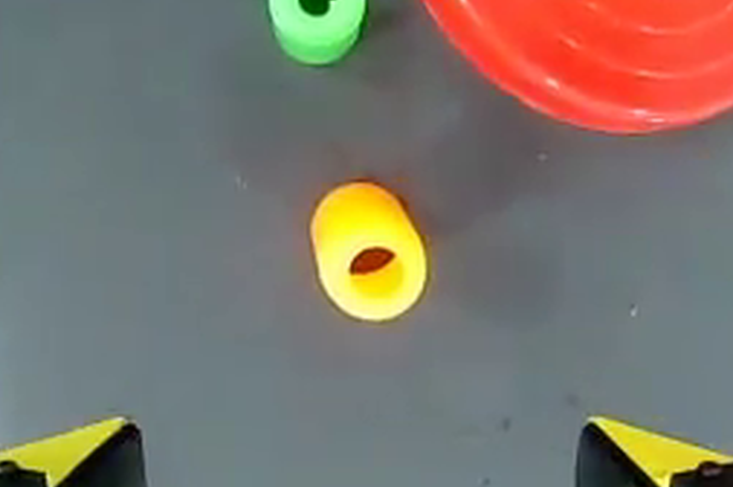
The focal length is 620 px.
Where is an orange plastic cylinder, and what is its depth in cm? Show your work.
Pixel: (366, 242)
Edges: (318, 260), (421, 243)
Apparent size = sqrt((421 - 318)**2 + (260 - 243)**2) = 104 px
Real size ~ 2.6 cm
Distance = focal length * real size / apparent size = 620 * 2.6 / 104 = 15.5 cm
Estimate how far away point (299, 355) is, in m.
0.216
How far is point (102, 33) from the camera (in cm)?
18.6
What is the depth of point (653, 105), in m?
0.187
